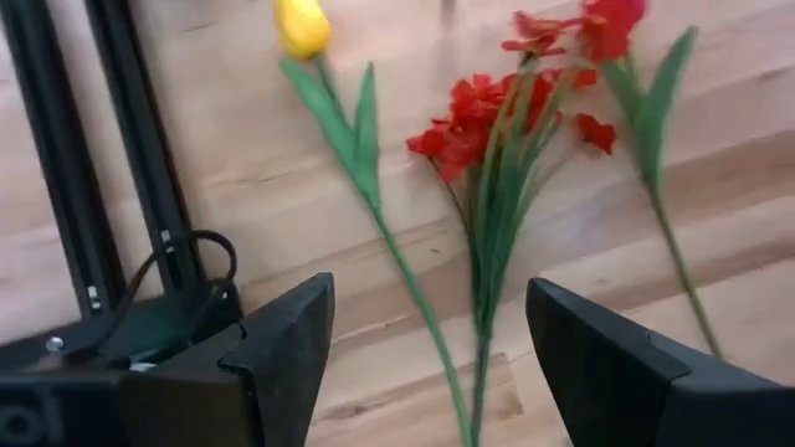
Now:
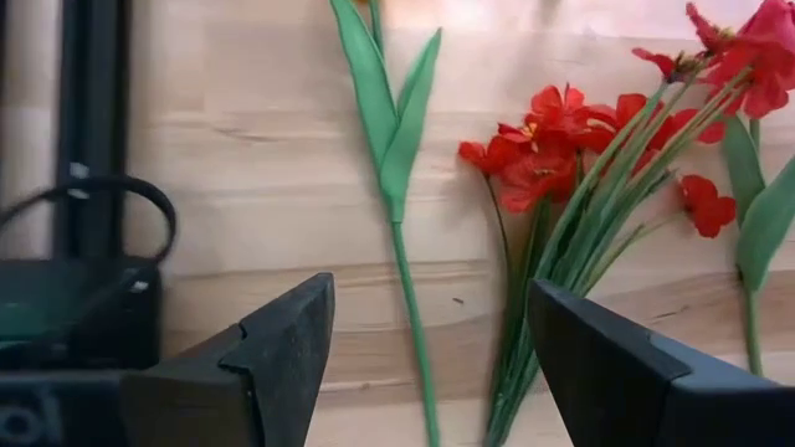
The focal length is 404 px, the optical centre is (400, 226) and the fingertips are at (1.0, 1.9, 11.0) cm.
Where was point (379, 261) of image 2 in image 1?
[373, 238]
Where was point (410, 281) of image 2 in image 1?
[397, 247]
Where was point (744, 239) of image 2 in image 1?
[641, 146]
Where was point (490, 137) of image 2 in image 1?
[423, 132]
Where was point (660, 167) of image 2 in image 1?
[548, 118]
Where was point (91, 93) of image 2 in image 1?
[157, 183]
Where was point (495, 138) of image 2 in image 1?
[426, 132]
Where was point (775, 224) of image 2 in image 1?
[653, 130]
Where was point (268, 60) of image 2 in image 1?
[258, 123]
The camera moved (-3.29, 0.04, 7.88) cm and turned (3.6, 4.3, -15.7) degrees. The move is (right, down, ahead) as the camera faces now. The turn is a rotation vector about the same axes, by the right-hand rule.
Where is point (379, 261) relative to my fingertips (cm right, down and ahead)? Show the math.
In image 1: (373, 238)
Lens distortion: small
Without the rotation = (373, 238) rotated by (-3.6, -4.3, 15.7) degrees = (337, 251)
Parallax in x = 337 - 379 = -42 px
Pixels from centre = 337 - 400 = -63 px
Depth = (focal length * move right - pixels from centre * move ahead) / parallax = (404 * (-3.29) - (-63) * 7.88) / (-42) = (-1329.16 - (-496.44)) / (-42) = -832.72 / (-42) = 19.8 cm
Right of the camera = (x - centre x) * depth / focal length = (379 - 400) * 19.8 / 404 = -1.0 cm
Down from the camera = (y - centre y) * depth / focal length = (261 - 226) * 19.8 / 404 = 1.7 cm
From the fingertips = (right, down, depth) - fingertips = (-1.0, 1.7, 19.8) - (1.0, 1.9, 11.0) = (-2.0, -0.2, 8.8) cm
If I closed now, would that point be between the fingertips? no
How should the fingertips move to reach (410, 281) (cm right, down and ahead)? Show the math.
In image 1: (397, 247)
Lens distortion: small
Without the rotation = (397, 247) rotated by (-3.6, -4.3, 15.7) degrees = (358, 267)
Parallax in x = 358 - 410 = -52 px
Pixels from centre = 358 - 400 = -42 px
Depth = (focal length * move right - pixels from centre * move ahead) / parallax = (404 * (-3.29) - (-42) * 7.88) / (-52) = (-1329.16 - (-330.96)) / (-52) = -998.2 / (-52) = 19.2 cm
Right of the camera = (x - centre x) * depth / focal length = (410 - 400) * 19.2 / 404 = 0.5 cm
Down from the camera = (y - centre y) * depth / focal length = (281 - 226) * 19.2 / 404 = 2.6 cm
From the fingertips = (right, down, depth) - fingertips = (0.5, 2.6, 19.2) - (1.0, 1.9, 11.0) = (-0.5, 0.7, 8.2) cm
If I closed now, would that point be between the fingertips? no
